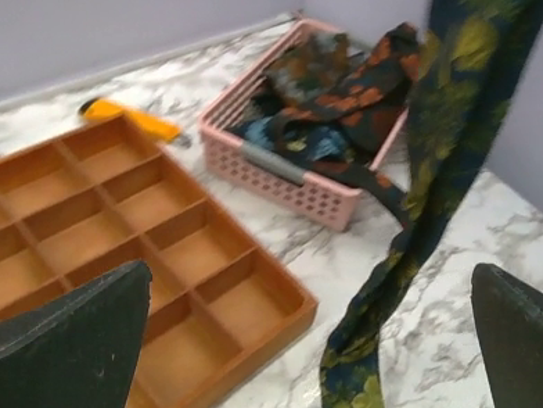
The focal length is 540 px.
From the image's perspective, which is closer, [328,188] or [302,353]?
[302,353]

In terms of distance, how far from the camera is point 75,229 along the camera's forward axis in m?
0.618

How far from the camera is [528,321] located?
101 millimetres

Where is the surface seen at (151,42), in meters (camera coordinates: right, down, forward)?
(-0.179, -0.244, 0.846)

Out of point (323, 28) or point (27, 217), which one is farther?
point (323, 28)

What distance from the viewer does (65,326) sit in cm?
10.7

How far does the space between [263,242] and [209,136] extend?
136 mm

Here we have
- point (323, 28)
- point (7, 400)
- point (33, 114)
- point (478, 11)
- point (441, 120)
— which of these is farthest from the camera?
point (323, 28)

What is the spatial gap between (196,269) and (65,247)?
13.9 cm

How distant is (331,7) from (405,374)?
64.8 cm

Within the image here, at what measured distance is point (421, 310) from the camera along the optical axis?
593mm

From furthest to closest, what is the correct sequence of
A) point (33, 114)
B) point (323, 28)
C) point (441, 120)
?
point (323, 28)
point (33, 114)
point (441, 120)

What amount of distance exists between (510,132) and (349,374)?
1.521 feet

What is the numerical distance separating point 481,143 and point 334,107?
480 millimetres

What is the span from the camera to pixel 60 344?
106 millimetres

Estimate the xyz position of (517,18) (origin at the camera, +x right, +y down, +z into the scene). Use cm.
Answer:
(8.4, -6.3, 17.6)

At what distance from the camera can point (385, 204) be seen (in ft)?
1.934

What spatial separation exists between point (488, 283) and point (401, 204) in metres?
0.476

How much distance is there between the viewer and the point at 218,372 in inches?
18.82

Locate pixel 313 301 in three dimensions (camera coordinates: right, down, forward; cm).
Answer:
(4.2, 9.6, 53.3)

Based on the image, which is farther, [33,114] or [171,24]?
[171,24]

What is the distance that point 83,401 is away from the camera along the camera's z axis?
11.5 cm

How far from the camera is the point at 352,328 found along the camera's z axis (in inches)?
15.77
